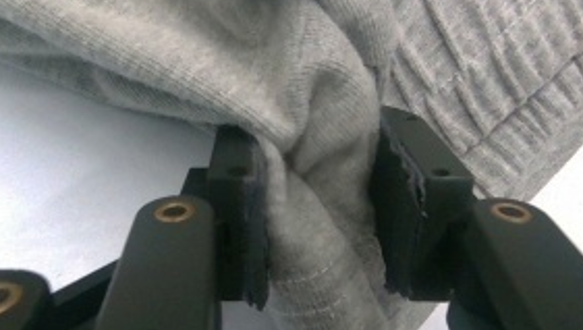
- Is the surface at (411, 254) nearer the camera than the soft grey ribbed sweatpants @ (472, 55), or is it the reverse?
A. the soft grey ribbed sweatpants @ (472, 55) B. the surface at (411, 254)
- B.
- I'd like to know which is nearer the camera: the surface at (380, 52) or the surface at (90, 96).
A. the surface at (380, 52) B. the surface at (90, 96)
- A.
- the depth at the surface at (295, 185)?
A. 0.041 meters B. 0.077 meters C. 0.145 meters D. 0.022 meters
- B.
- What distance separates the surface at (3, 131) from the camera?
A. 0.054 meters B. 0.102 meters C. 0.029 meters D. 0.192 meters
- B.
